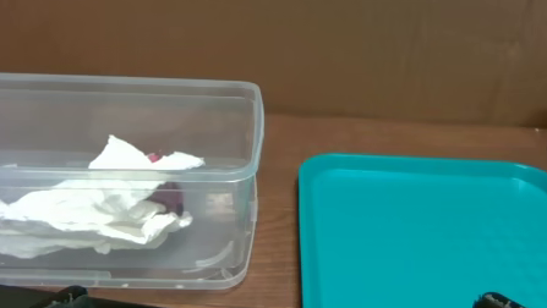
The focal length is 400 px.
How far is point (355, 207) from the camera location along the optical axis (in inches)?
16.11

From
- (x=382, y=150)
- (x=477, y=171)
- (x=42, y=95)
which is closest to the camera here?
(x=42, y=95)

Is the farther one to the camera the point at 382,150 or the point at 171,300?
the point at 382,150

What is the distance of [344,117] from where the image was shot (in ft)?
2.01

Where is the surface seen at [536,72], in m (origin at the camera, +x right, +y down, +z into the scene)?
(0.387, -0.120, 0.572)

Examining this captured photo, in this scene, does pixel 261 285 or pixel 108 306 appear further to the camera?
pixel 261 285

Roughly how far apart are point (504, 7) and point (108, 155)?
0.53 m

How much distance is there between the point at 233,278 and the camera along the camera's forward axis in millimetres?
307

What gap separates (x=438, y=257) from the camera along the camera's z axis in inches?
13.66

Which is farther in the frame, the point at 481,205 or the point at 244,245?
the point at 481,205

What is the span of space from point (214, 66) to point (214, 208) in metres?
0.35

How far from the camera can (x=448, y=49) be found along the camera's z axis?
22.07 inches

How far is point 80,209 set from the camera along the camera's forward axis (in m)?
0.30

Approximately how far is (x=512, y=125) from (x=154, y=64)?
55.6 cm

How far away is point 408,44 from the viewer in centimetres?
55.9

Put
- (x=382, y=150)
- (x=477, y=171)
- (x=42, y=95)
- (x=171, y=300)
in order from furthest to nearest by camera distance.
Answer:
(x=382, y=150), (x=477, y=171), (x=42, y=95), (x=171, y=300)

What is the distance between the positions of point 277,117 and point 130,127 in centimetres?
23.8

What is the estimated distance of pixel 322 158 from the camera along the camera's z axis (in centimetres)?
46.4

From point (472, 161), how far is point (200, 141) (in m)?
0.32

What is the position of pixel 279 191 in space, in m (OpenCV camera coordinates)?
(0.007, 0.041, 0.432)

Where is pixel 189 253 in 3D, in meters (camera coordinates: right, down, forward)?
(-0.066, 0.078, 0.310)

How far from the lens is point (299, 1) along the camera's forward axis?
0.54 metres

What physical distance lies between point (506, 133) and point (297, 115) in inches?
12.40
